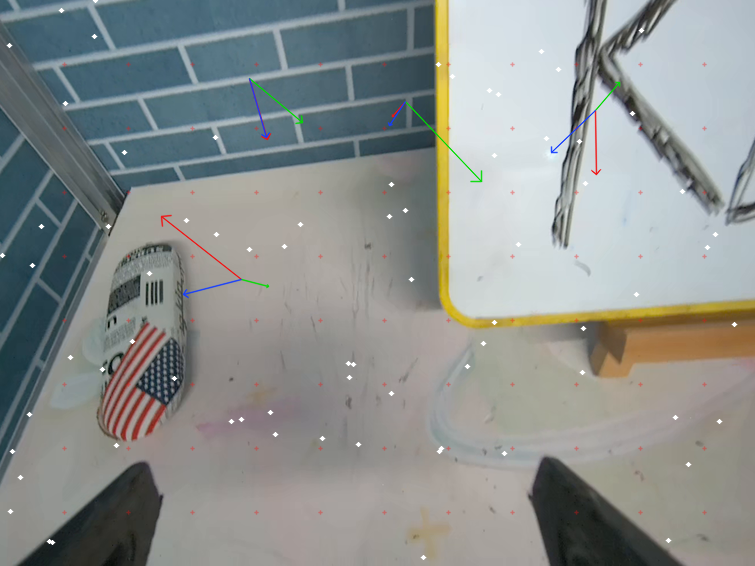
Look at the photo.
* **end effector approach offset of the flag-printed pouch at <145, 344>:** 15.5 centimetres.
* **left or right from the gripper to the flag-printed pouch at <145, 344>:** Left.
